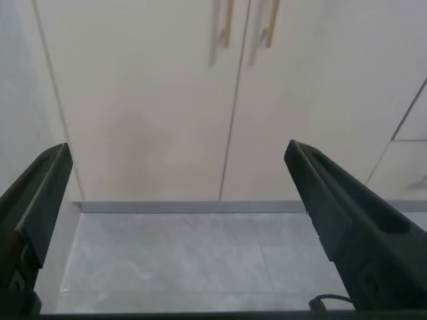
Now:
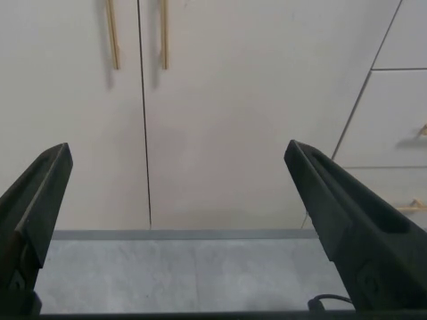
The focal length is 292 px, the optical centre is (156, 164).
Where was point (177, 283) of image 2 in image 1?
[243, 249]
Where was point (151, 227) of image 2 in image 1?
[220, 198]
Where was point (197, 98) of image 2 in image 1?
[286, 74]
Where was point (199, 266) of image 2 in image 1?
[260, 235]
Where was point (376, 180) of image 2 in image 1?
out of view
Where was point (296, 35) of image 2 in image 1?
[382, 17]
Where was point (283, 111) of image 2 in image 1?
[358, 87]
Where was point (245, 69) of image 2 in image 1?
[332, 47]
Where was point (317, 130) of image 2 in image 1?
[385, 104]
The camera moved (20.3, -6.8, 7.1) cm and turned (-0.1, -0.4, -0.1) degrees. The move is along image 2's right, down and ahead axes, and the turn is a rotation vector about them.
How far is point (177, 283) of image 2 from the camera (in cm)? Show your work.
In image 1: (243, 249)
Lens distortion: small
Without the rotation = (243, 249) rotated by (0.1, 0.4, 0.1) degrees = (245, 249)
Shift in x = 245 − 177 = 68 px
Pixels from centre = 245 − 156 = 89 px
Depth = (focal length × move right − pixels from centre × move ahead) ÷ shift = (292 × 20.3 − 89 × 7.1) ÷ 68 = (5927.6 − 631.9) ÷ 68 = 5295.7 ÷ 68 = 77.9 cm
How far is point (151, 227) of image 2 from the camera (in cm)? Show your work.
In image 1: (220, 198)
Lens distortion: small
Without the rotation = (220, 198) rotated by (0.1, 0.4, 0.1) degrees = (222, 198)
Shift in x = 222 − 151 = 71 px
Pixels from centre = 222 − 156 = 66 px
Depth = (focal length × move right − pixels from centre × move ahead) ÷ shift = (292 × 20.3 − 66 × 7.1) ÷ 71 = (5927.6 − 468.6) ÷ 71 = 5459 ÷ 71 = 76.9 cm
